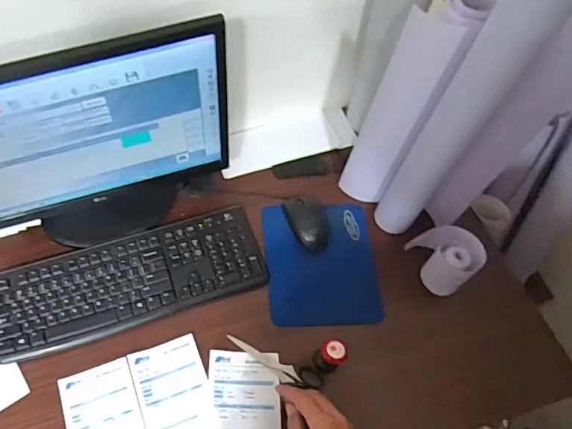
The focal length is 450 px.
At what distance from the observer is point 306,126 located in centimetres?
86.2

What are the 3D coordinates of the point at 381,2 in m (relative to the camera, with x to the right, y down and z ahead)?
(0.130, -0.305, 0.700)

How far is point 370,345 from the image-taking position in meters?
0.773

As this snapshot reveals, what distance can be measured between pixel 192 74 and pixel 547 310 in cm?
98.3

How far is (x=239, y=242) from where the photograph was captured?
747 millimetres

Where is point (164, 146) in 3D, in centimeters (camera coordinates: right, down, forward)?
(-18.3, -10.2, 65.4)

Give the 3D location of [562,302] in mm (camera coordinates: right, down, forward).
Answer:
(594, 198, 1104)

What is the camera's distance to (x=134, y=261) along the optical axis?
2.324 ft

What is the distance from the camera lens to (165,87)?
57.1 centimetres

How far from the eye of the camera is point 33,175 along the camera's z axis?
0.607 metres

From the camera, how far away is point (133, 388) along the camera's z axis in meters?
0.625

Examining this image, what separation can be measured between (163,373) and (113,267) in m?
0.190

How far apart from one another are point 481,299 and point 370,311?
0.580ft

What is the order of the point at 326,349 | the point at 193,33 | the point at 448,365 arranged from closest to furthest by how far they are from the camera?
the point at 193,33 < the point at 326,349 < the point at 448,365

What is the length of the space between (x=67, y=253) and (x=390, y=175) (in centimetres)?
54.6

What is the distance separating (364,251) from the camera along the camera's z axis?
78.4 centimetres

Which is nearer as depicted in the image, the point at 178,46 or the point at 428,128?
the point at 178,46

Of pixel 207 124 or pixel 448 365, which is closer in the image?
pixel 207 124

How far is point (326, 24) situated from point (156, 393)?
0.646 meters

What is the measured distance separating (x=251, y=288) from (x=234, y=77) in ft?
1.132

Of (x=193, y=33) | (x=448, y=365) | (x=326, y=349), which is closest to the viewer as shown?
(x=193, y=33)

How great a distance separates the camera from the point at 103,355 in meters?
0.642

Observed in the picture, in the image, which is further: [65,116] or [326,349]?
[326,349]
